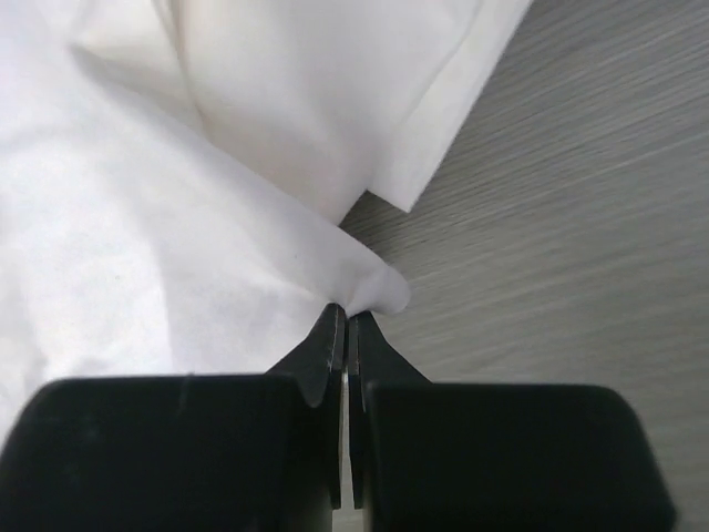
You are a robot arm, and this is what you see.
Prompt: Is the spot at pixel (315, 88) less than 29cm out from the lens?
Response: Yes

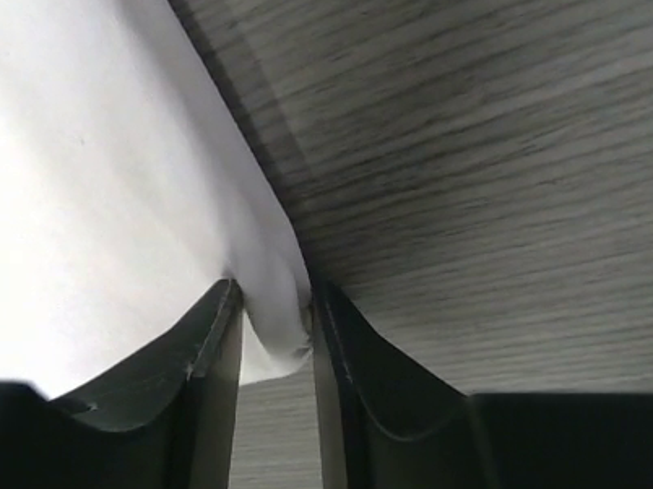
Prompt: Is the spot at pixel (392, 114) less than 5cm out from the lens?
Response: No

